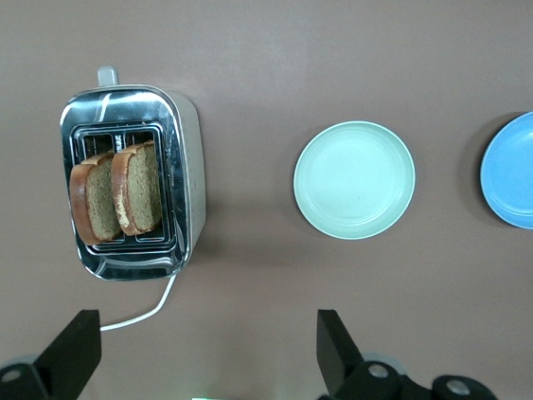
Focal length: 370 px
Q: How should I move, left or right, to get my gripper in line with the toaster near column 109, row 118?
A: Left, judging by the image.
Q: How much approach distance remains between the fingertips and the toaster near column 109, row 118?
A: Estimated 284 millimeters.
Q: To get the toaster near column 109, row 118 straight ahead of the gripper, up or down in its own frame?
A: Move up.
